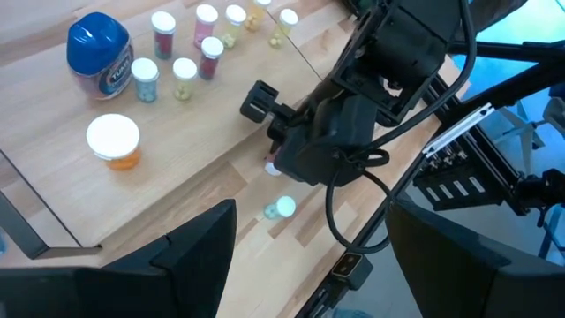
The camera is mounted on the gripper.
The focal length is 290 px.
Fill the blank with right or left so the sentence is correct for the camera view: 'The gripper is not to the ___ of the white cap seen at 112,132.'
left
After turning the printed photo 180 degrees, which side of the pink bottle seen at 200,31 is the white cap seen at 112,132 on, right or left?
right
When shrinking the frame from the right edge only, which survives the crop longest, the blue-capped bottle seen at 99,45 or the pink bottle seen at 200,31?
the blue-capped bottle
